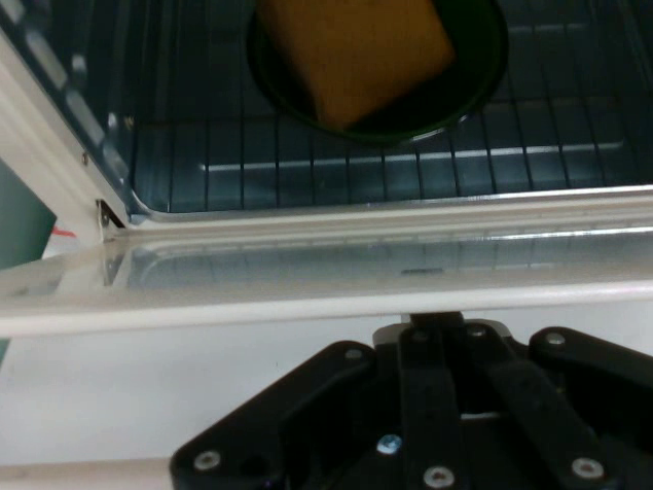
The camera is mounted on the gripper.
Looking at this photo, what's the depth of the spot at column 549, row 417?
Roughly 10.6 cm from the viewpoint.

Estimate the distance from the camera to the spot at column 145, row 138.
It's about 41.1 cm away.

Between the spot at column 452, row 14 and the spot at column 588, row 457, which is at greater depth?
It would be the spot at column 452, row 14.

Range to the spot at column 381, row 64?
The spot at column 381, row 64 sits about 38.7 cm away.

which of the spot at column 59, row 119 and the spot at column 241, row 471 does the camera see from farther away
The farther one is the spot at column 59, row 119.

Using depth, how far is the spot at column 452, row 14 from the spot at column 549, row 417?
About 34.1 cm.

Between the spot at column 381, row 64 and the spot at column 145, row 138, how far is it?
Around 16.0 cm.

